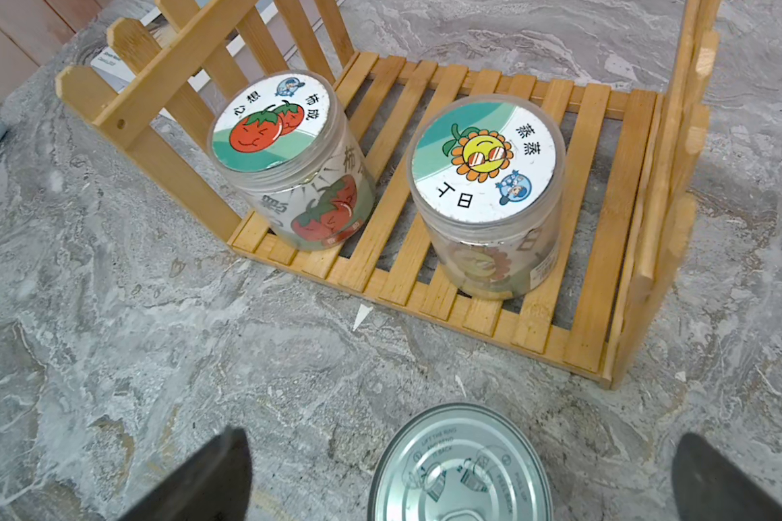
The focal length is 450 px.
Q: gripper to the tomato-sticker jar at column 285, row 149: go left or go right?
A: left
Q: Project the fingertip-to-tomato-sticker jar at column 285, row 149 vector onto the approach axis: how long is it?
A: approx. 183 mm
